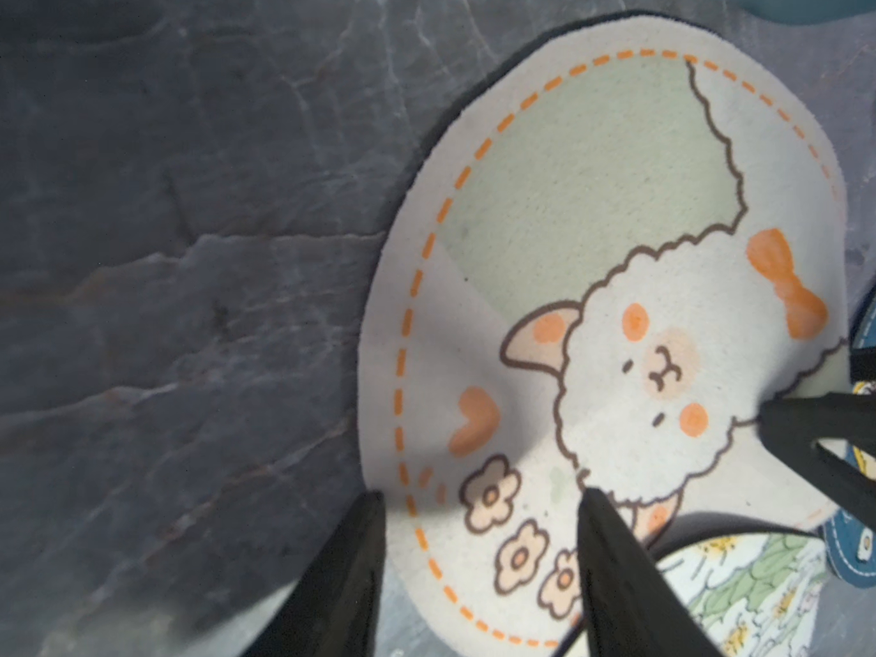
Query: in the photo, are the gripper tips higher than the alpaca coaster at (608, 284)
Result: No.
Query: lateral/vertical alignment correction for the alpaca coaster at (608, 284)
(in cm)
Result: 3.8 cm to the right / 3.3 cm up.
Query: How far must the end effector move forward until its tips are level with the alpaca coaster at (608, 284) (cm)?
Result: ~3.9 cm.
